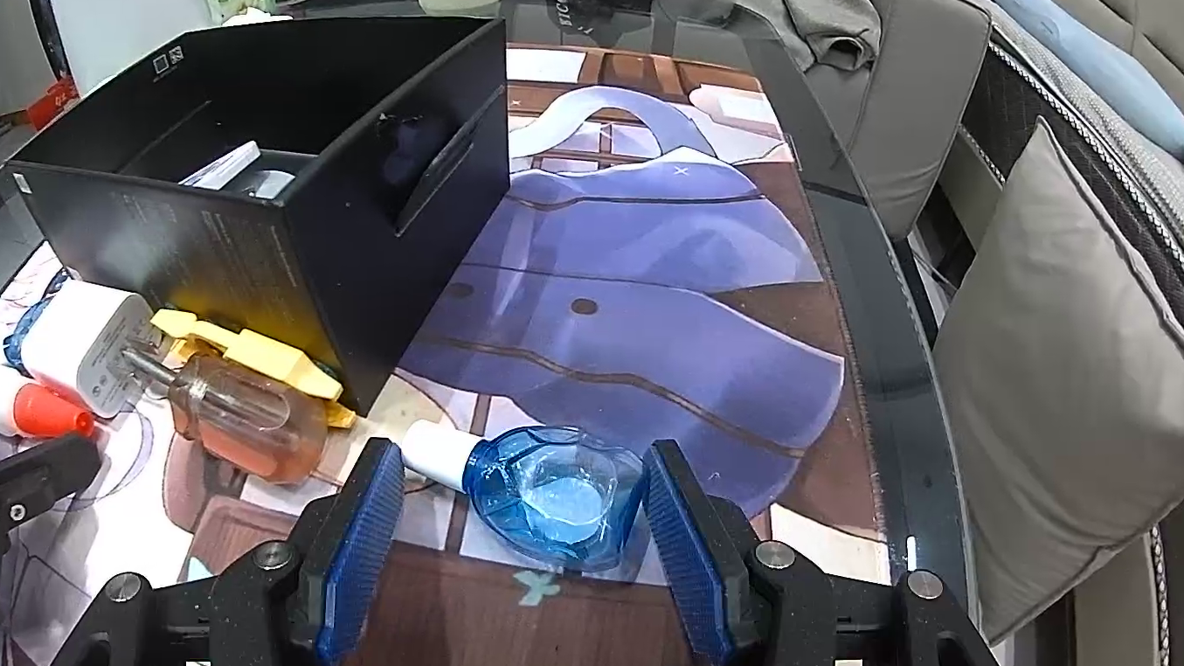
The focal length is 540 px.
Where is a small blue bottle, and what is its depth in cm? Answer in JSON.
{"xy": [557, 493], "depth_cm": 10.5}
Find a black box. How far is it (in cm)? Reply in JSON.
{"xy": [388, 114], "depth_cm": 11.8}
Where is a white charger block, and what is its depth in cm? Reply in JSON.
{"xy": [72, 350], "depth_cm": 12.7}
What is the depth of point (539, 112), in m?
0.26
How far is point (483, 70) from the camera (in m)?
0.16
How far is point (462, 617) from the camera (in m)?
0.11
